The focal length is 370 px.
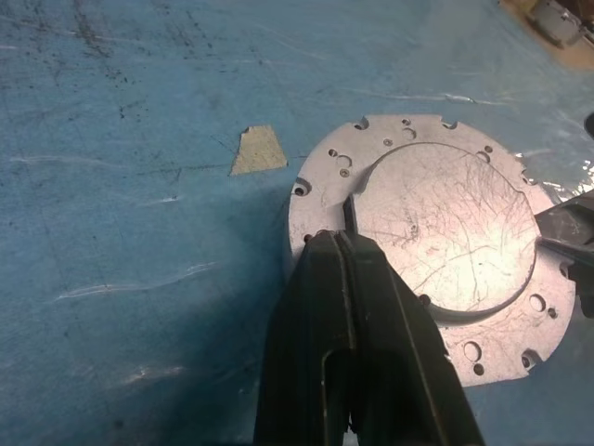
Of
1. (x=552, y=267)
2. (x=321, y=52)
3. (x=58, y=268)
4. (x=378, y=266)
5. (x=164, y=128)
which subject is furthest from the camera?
(x=321, y=52)

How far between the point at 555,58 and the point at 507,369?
26.18 inches

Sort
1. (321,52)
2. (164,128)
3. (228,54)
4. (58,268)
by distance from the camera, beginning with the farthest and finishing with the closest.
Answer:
(321,52) → (228,54) → (164,128) → (58,268)

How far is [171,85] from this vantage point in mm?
158

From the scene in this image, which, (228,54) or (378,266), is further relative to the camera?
(228,54)

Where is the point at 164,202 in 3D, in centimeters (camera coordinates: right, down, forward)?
(-4.6, -0.8, 12.7)

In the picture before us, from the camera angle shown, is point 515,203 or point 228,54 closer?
point 515,203

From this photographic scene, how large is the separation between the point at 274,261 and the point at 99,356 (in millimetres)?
62

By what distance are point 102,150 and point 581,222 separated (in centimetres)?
17.8

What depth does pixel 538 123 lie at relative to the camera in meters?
0.358

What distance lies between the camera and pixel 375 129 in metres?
0.136

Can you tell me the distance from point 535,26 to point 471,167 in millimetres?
666

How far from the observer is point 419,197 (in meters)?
0.120

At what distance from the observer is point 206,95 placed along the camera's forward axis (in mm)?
165

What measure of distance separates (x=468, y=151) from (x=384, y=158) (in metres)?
0.037

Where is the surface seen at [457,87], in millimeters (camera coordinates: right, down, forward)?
(136, -116, 308)

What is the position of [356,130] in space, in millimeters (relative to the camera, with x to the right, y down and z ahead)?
(22, -34, 135)

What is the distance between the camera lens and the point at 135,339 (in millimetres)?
100

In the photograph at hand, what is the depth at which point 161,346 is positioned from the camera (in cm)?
10.2

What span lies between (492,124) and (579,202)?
180 millimetres

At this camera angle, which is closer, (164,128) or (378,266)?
(378,266)

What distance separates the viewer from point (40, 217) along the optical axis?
0.106 m

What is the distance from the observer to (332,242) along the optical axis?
90 mm
